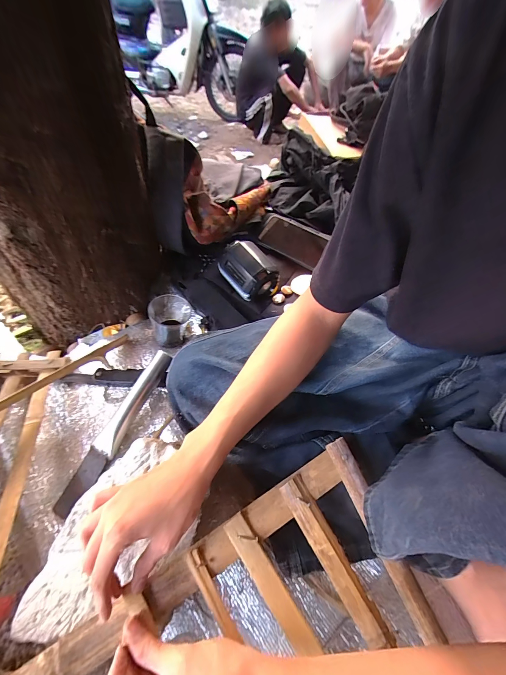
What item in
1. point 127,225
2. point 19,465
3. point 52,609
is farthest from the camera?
point 127,225

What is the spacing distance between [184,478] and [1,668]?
1.144 ft

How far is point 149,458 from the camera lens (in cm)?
36.6

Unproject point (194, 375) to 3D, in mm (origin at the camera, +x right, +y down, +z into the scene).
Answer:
(-78, 50, 379)

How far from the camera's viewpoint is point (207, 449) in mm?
297

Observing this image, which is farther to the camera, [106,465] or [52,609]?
[106,465]

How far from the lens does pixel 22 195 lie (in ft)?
1.096

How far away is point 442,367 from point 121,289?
0.524 metres

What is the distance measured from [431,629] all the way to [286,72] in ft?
8.584

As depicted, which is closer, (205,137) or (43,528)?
(43,528)

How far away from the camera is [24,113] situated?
28.5 centimetres

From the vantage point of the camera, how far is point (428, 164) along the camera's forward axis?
199 mm

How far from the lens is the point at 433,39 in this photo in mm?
175

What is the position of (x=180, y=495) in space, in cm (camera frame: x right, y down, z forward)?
(-7.0, 15.2, 27.4)

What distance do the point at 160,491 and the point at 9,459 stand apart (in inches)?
12.72

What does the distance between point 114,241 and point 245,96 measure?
2.483m

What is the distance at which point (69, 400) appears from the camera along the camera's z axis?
483mm

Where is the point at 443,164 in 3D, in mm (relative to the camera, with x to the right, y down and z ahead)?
(130, -119, 195)

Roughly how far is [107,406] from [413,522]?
0.456 meters

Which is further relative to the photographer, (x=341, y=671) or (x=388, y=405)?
(x=388, y=405)

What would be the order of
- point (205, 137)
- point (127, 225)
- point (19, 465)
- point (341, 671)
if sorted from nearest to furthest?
1. point (341, 671)
2. point (19, 465)
3. point (127, 225)
4. point (205, 137)

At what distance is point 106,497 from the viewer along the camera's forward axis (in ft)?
0.995

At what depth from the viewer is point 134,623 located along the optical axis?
25.9 centimetres
